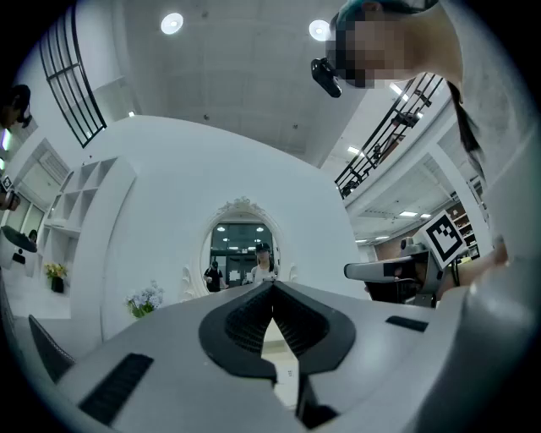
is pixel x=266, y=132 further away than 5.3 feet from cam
Yes.

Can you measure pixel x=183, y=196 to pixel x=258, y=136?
13.6 feet.

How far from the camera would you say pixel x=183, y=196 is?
2.6 feet.

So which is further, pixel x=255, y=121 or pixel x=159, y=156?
Pixel x=255, y=121.

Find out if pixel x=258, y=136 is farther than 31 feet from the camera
No.

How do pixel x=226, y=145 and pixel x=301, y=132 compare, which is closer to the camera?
Pixel x=226, y=145.

